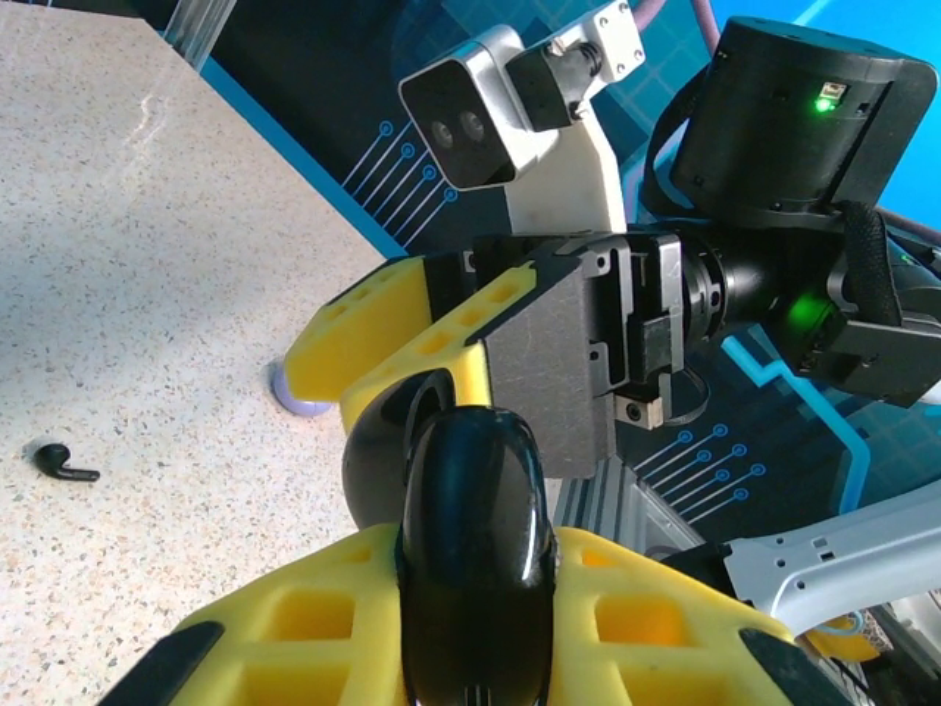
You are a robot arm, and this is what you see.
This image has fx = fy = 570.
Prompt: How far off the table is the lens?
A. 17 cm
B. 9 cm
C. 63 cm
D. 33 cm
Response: D

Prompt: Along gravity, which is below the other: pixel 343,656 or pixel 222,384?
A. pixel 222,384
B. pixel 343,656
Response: A

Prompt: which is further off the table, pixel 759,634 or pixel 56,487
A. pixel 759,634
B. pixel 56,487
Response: A

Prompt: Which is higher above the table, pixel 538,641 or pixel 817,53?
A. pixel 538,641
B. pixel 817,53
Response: B

